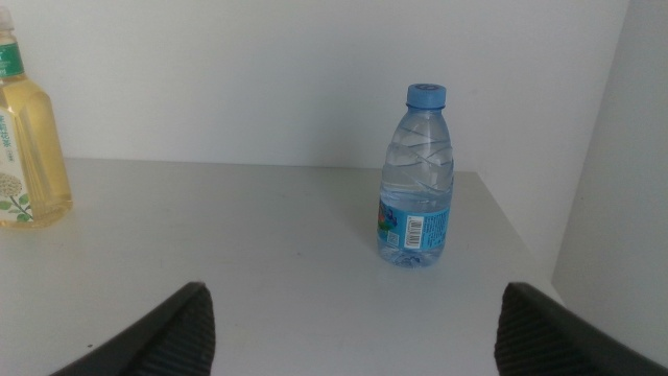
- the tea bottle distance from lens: 448 mm.
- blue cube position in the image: Not visible.
